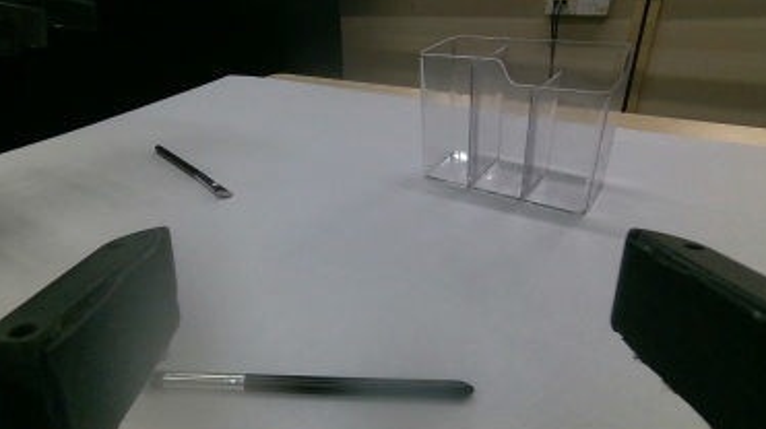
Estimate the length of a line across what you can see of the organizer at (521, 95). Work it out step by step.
Real size: about 12.0 cm
Edges: (518, 199), (527, 39)
Apparent size = sqrt((527 - 518)^2 + (199 - 39)^2) = 160 px
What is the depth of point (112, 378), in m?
0.067
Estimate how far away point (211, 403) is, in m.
0.205
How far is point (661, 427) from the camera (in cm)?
17.4
